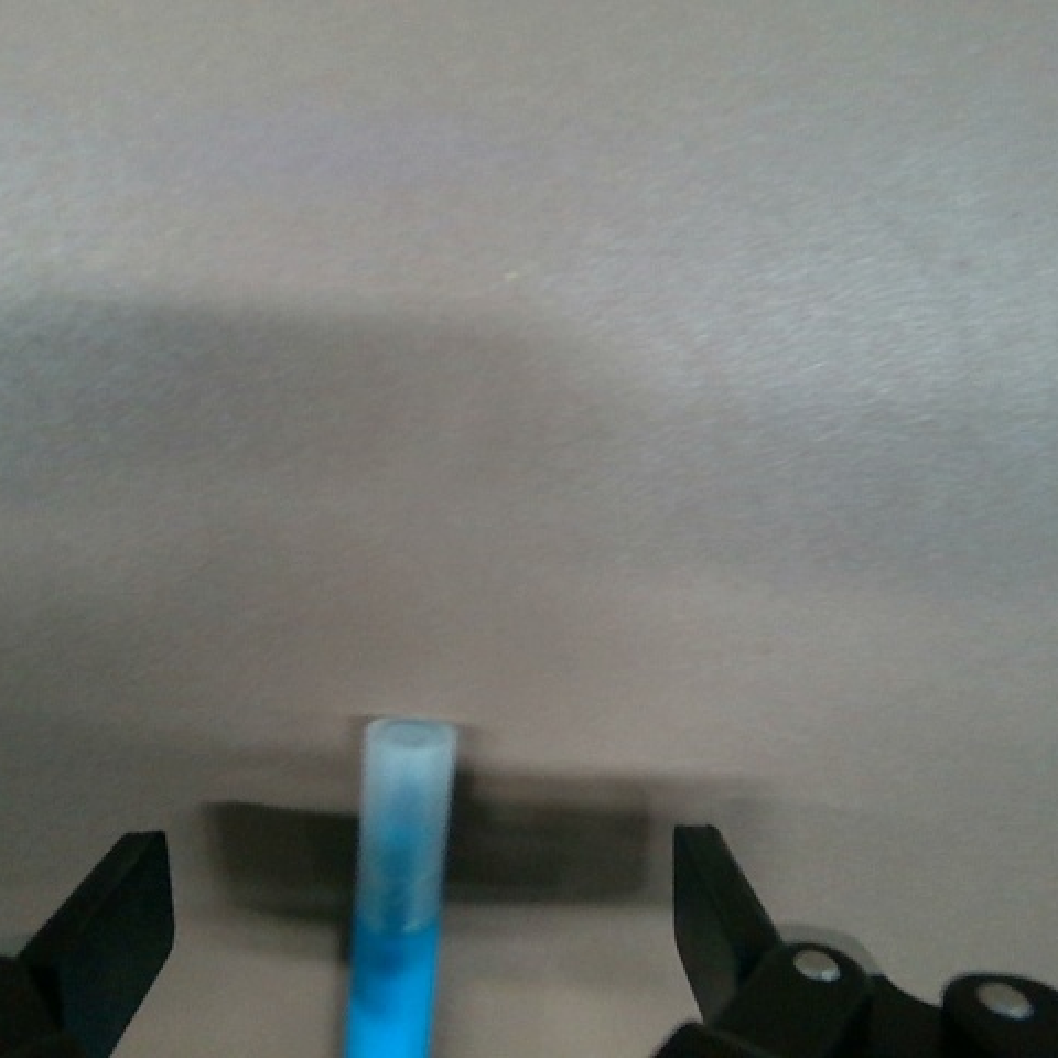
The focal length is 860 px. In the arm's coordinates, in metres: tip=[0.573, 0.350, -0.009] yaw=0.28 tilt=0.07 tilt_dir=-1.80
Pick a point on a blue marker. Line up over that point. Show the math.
Blue marker: pixel (408, 765)
Going straight down, the gripper lands at: (422, 842)
Gap right in the image ≈ 0.000 m
Gap up in the image ≈ 0.022 m
Image right, in the arm's axes = (cos(yaw), sin(yaw)) = (cos(0.28), sin(0.28)) = (0.961, 0.276)
Image up, in the arm's axes = (-sin(yaw), cos(yaw)) = (-0.276, 0.961)
Move = gap right × image right + gap up × image up = 0.000 × (0.961, 0.276) + 0.022 × (-0.276, 0.961) = (-0.006, 0.021) m
Target = tip + move = (0.573, 0.350) + (-0.006, 0.021) = (0.567, 0.371) m
Length of the move = √((-0.006)² + 0.021²) = 0.022 m
Lined up before the move (within 0.02 m)? 0.022 ≥ 0.02, so no
